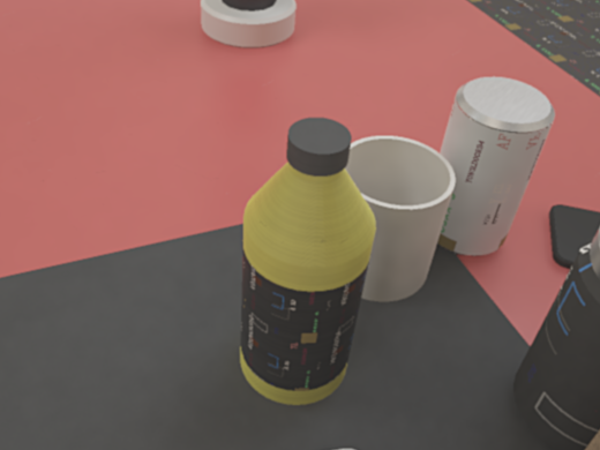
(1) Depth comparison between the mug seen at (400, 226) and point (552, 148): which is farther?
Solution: point (552, 148)
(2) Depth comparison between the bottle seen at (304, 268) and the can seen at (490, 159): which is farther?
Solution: the can
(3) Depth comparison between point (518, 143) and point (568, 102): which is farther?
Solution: point (568, 102)
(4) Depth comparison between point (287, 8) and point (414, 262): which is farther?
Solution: point (287, 8)
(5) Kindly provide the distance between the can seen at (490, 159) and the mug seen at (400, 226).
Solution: about 0.081 meters
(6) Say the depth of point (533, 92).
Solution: about 0.449 meters
